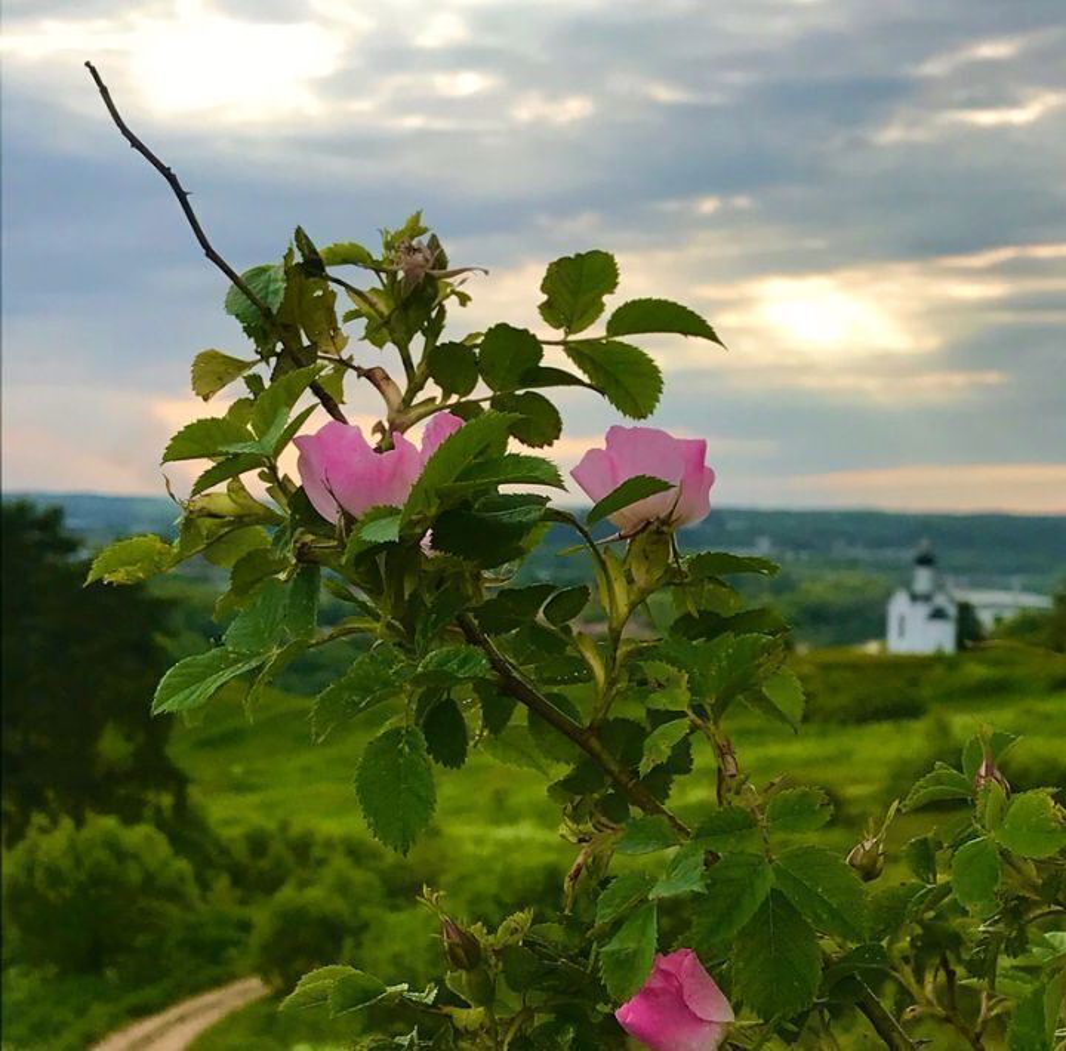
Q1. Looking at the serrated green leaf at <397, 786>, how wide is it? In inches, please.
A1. 0.9in

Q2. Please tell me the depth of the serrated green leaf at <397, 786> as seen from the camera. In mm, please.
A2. 608mm

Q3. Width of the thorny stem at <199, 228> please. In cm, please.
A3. 0.3cm

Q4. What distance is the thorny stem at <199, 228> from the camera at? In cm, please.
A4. 66.8cm

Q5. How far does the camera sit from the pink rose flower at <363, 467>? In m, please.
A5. 0.633m

